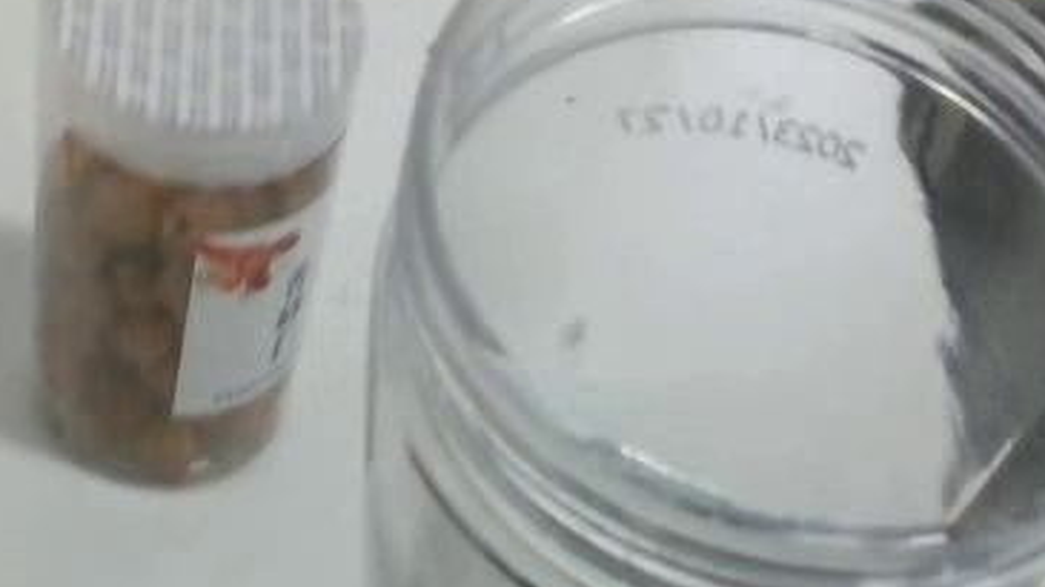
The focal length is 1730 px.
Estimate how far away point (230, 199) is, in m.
0.341
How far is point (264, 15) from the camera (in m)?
0.341
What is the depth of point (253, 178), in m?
0.338
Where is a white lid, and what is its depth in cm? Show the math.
Position in the image: (204, 32)
Endpoints: (44, 44), (362, 44)
Span in the image = 362 - 44 = 318 px
Real span ≈ 6.1 cm
Distance = focal length * real span / span in the image = 1730 * 6.1 / 318 = 33.2 cm
